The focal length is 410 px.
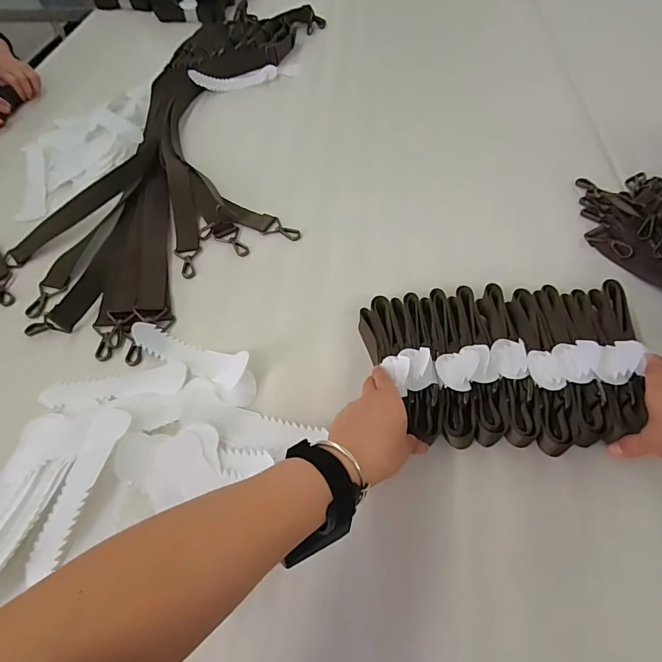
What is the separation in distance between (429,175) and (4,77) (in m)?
0.903

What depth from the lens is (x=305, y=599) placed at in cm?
39.2

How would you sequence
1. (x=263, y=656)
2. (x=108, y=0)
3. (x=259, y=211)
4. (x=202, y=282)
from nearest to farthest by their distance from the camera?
1. (x=263, y=656)
2. (x=202, y=282)
3. (x=259, y=211)
4. (x=108, y=0)

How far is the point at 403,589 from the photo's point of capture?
39.7 centimetres

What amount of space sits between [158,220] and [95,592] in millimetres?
595

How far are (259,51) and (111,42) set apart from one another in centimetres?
41.9

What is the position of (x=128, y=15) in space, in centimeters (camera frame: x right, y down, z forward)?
(-57.5, -89.7, 117.5)

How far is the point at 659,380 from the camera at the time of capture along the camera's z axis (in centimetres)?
41.2

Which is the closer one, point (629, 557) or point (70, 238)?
point (629, 557)

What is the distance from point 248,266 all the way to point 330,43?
76.0cm

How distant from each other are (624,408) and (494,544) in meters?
0.203

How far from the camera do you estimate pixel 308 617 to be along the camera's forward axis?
0.386 metres

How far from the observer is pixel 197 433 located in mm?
476

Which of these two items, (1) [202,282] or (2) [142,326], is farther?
(1) [202,282]

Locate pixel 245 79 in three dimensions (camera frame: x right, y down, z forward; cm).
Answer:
(-19.6, -57.6, 94.4)

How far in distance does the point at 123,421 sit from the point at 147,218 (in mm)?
360

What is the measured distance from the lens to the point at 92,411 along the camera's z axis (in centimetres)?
50.0

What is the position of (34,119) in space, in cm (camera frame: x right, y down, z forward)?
(-61.7, -43.9, 85.8)

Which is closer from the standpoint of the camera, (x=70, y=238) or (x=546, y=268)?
(x=546, y=268)

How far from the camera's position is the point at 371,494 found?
43.7 centimetres

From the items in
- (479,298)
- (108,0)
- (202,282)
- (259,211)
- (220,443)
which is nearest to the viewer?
(220,443)

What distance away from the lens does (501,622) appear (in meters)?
0.379

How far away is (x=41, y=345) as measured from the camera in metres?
0.568
